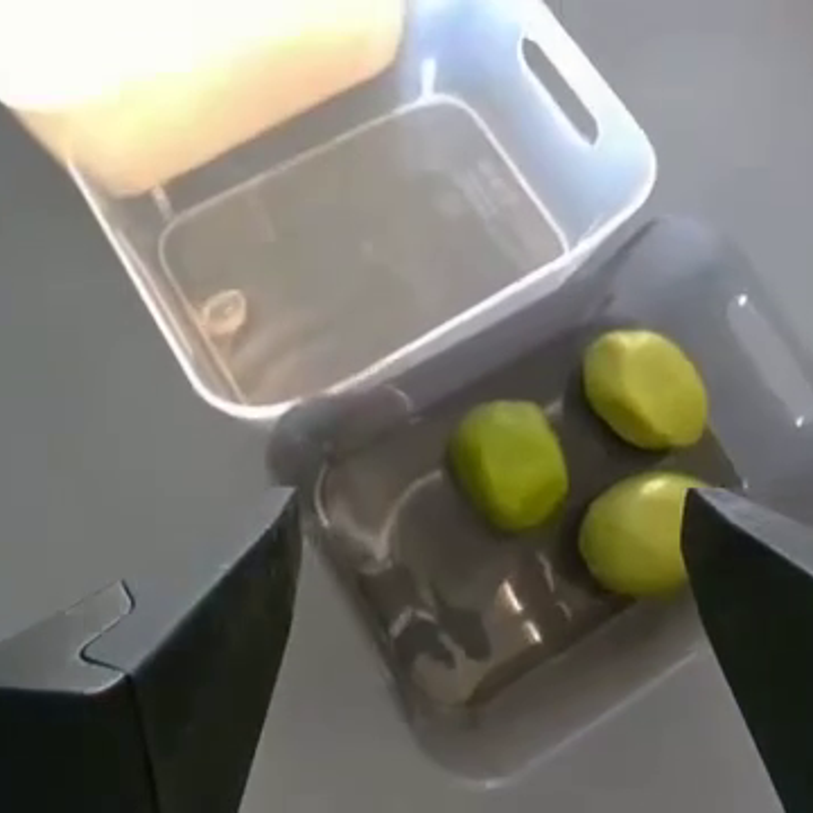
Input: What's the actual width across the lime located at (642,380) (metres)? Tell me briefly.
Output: The lime located at (642,380) is roughly 0.049 metres across.
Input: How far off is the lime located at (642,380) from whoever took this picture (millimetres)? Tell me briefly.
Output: In camera coordinates, the lime located at (642,380) has a depth of 308 millimetres.
